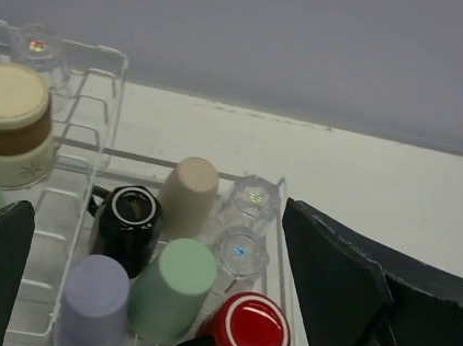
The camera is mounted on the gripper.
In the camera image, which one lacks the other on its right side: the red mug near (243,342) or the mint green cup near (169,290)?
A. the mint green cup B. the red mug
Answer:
B
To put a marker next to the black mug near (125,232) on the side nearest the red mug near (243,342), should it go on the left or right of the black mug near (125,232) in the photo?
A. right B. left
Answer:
A
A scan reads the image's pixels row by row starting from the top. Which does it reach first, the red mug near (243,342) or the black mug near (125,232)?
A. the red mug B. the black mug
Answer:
B
